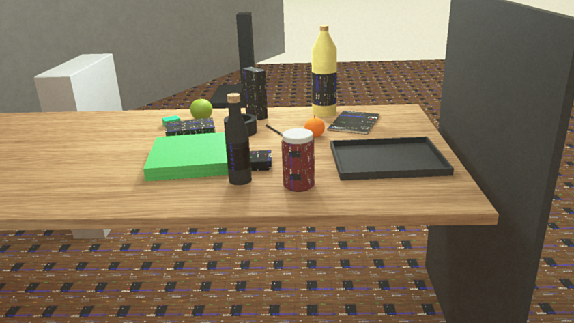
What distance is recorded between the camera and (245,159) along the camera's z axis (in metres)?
1.217

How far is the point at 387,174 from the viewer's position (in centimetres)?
124.0

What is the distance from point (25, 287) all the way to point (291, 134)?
1.589m

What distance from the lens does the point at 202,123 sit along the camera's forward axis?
1.551m

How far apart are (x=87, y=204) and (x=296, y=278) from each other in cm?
112.4

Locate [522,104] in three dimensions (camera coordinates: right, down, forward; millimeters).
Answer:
(554, -134, 1130)

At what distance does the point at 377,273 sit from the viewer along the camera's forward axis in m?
2.091

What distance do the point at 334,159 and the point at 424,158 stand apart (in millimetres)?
250

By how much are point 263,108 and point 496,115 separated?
772 mm

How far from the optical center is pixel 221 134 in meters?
1.487

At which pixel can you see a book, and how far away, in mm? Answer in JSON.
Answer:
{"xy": [354, 122], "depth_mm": 1630}

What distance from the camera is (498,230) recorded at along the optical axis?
1.286 meters

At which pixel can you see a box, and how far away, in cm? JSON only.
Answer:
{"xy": [255, 92], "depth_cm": 167.8}

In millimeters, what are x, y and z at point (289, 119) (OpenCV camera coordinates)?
(10, -151, 1714)

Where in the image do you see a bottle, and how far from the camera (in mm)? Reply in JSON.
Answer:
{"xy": [237, 144], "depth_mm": 1193}

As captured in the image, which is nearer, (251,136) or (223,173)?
(223,173)

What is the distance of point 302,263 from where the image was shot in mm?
2175

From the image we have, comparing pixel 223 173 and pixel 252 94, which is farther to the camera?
pixel 252 94

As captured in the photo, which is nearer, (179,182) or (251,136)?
(179,182)

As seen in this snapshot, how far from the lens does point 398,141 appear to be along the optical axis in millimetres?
1452
